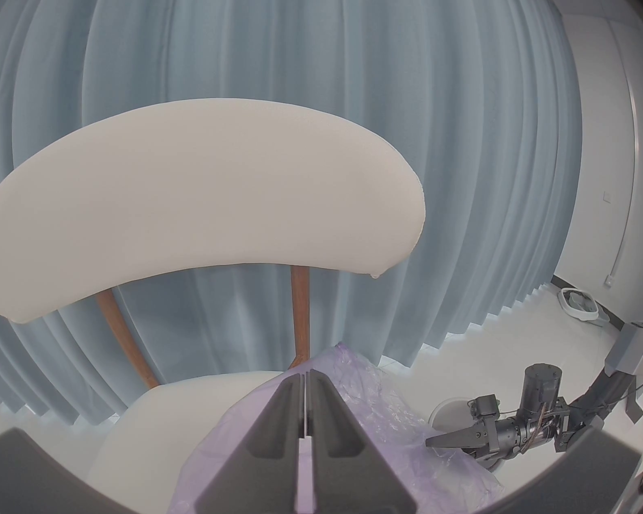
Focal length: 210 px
Please report the distance between the lens and pixel column 327, row 335. Use cm. Around 49.0 centimeters.
Please report the distance between the lens and pixel column 163, row 342. Use cm. Around 33.6 centimeters.
Please report the distance between the lens and pixel column 202, row 216. Use cm. Around 20.4 centimeters.
Please report the distance between the lens and pixel column 350, row 98. Use cm. Around 29.8 centimeters.
Please report the distance between the lens and pixel column 405, row 169. Use cm. Around 18.0 centimeters.
Please report the distance between the lens and pixel column 352, row 288. Use cm. Around 57.3 centimeters.
Q: distance between pixel column 327, row 335 and pixel column 202, row 216, in cm? I get 39.7 centimeters.
